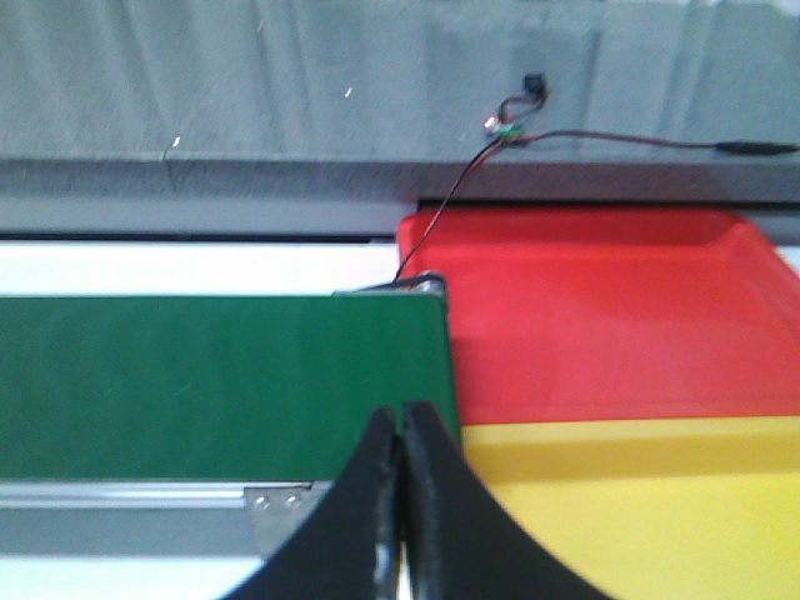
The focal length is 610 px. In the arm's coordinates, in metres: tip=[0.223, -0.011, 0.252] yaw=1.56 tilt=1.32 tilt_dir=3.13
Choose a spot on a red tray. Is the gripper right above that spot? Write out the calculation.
Red tray: pixel (593, 313)
Where the gripper would land: below the picture
Offset right in the picture ≈ 0.157 m
Offset up in the picture ≈ 0.334 m
Picture right, in the arm's axes = (cos(yaw), sin(yaw)) = (cos(1.56), sin(1.56)) = (0.011, 1.000)
Picture up, in the arm's axes = (-sin(yaw), cos(yaw)) = (-1.000, 0.011)
Move = offset right × picture right + offset up × picture up = 0.157 × (0.011, 1.000) + 0.334 × (-1.000, 0.011) = (-0.332, 0.161) m
Goal = tip + move = (0.223, -0.011) + (-0.332, 0.161) = (-0.109, 0.150) m
Length of the move = √((-0.332)² + 0.161²) = 0.369 m
Lined up (within 0.02 m)? 0.369 ≥ 0.02, so no
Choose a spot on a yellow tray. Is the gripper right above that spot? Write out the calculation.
Yellow tray: pixel (670, 509)
Where the gripper would land: below the picture
Offset right in the picture ≈ 0.155 m
Offset up in the picture ≈ 0.150 m
Picture right, in the arm's axes = (cos(yaw), sin(yaw)) = (cos(1.56), sin(1.56)) = (0.011, 1.000)
Picture up, in the arm's axes = (-sin(yaw), cos(yaw)) = (-1.000, 0.011)
Move = offset right × picture right + offset up × picture up = 0.155 × (0.011, 1.000) + 0.150 × (-1.000, 0.011) = (-0.148, 0.157) m
Goal = tip + move = (0.223, -0.011) + (-0.148, 0.157) = (0.075, 0.146) m
Length of the move = √((-0.148)² + 0.157²) = 0.216 m
Lined up (within 0.02 m)? 0.216 ≥ 0.02, so no
